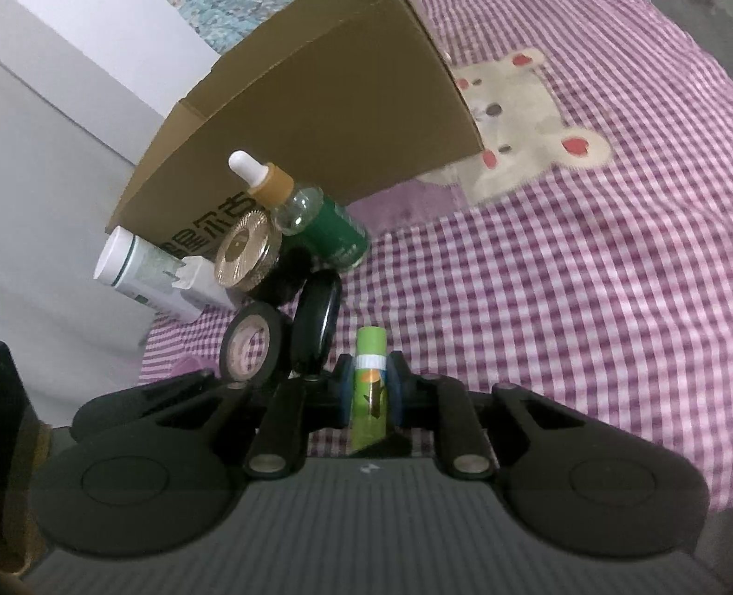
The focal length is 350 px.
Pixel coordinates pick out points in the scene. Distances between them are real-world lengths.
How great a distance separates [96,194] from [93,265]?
0.246 m

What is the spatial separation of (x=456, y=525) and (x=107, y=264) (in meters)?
0.310

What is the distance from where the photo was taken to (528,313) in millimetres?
170

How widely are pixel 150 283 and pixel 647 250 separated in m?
0.363

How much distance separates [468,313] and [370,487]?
0.150m

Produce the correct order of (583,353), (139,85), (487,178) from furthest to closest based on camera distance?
(139,85) → (487,178) → (583,353)

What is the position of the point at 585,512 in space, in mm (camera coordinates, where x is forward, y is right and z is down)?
(40, 35, 36)

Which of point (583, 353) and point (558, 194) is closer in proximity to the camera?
point (583, 353)

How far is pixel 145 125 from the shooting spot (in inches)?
32.57

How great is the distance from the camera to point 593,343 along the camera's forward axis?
0.144 metres

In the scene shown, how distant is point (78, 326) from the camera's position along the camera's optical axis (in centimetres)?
84.1

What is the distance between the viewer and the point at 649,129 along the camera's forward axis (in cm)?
16.3

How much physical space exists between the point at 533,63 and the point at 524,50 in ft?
0.086

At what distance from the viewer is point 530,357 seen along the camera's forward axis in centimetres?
16.0

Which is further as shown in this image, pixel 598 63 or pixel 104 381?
pixel 104 381

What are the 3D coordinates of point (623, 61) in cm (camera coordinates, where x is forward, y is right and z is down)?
(18.8, 22.7, -20.7)

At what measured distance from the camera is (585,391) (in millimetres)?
137

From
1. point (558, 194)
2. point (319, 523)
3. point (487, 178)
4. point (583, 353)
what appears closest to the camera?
point (319, 523)

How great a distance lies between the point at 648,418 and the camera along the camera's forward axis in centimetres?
11.4

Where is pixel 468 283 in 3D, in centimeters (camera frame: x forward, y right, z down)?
(19.8, 5.9, -0.8)

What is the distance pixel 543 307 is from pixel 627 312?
0.047 meters

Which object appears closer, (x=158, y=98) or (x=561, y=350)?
(x=561, y=350)

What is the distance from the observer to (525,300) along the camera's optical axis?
17.5 centimetres
